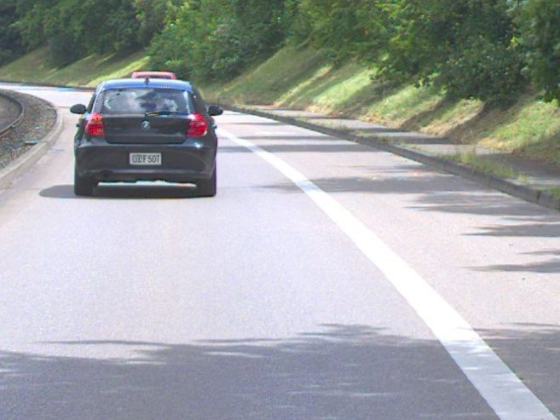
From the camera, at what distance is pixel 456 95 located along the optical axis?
7048 cm

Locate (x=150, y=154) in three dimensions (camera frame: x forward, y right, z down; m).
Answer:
(33.63, -1.49, -0.63)

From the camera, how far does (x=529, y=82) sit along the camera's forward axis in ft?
186

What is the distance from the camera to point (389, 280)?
68.7ft

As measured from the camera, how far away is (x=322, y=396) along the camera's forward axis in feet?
45.6

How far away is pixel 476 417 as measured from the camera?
12983mm

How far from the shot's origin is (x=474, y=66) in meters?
66.2

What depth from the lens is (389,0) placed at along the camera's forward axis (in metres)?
67.8

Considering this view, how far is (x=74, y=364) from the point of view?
50.1 ft

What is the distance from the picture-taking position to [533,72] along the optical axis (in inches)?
2218
